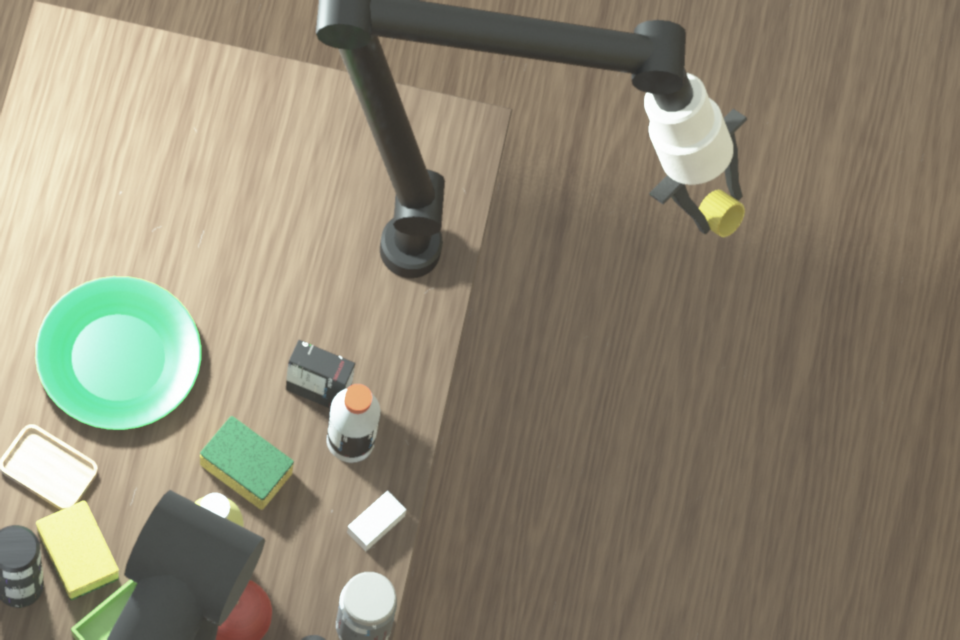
How far back from the lens is the jar @ (x=366, y=608)? Use m. Tell me briefly. -> Estimated at 3.37 m.
Looking at this photo, what's the depth of the plate @ (x=118, y=352)? Use m. Answer in a sentence. -> The depth is 3.56 m.
what is distance of the box @ (x=376, y=521) to the camera
Use m. Tell me briefly. -> Estimated at 3.49 m.
